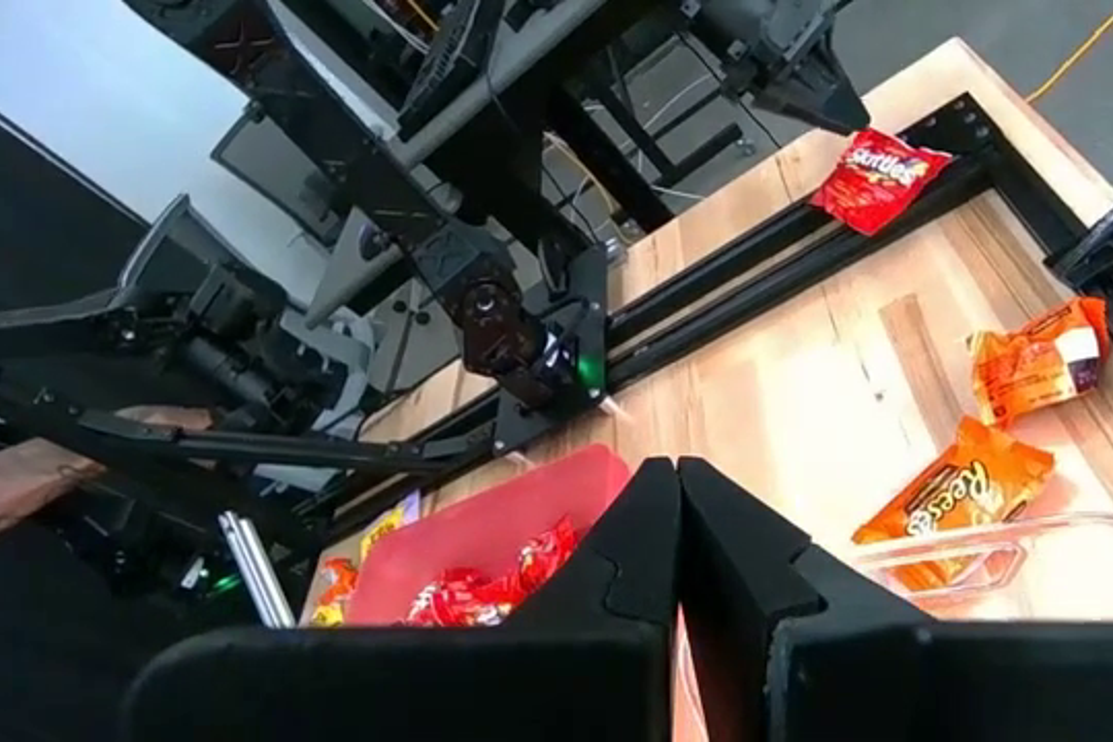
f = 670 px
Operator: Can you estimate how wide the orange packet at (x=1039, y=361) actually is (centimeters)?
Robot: Around 4.0 cm, I'd say.
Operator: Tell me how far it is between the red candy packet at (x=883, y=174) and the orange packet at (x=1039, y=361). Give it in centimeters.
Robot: I get 19.3 cm.
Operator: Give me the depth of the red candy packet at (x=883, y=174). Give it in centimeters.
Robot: I'd estimate 45.3 cm.
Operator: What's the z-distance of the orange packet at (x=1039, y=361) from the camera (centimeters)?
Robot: Approximately 31.1 cm.
